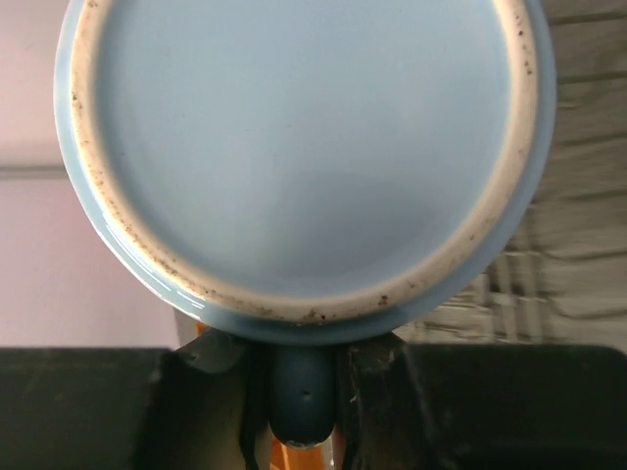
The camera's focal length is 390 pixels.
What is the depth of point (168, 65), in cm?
7.5
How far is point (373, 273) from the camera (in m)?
0.075
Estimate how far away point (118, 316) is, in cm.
91.0
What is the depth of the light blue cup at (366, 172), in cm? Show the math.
Physical span: about 9.6 cm
Opposite edges: (69, 172), (541, 172)
Apparent span = 541 - 69 = 472 px
Distance = focal length * physical span / apparent span = 390 * 9.6 / 472 = 7.9 cm
